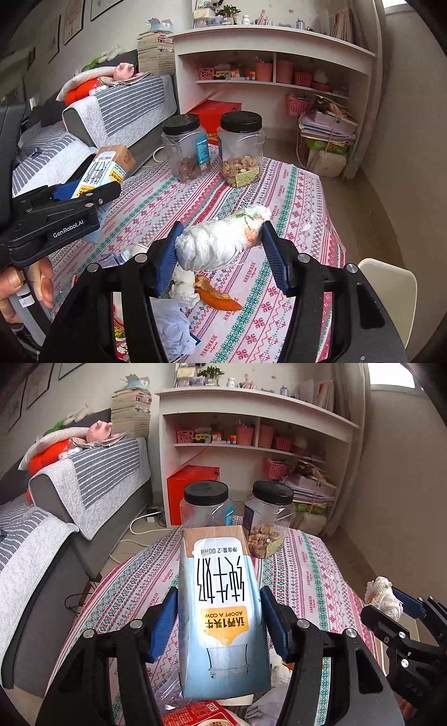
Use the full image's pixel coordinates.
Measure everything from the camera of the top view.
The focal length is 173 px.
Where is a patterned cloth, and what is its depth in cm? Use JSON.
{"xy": [292, 212], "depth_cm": 34.3}
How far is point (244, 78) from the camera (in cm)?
90.4
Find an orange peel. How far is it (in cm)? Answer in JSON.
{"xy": [216, 293], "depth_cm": 21.5}
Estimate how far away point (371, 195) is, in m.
0.656
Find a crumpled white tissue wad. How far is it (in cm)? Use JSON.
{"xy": [220, 240], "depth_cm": 9.8}
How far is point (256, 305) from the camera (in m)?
0.207
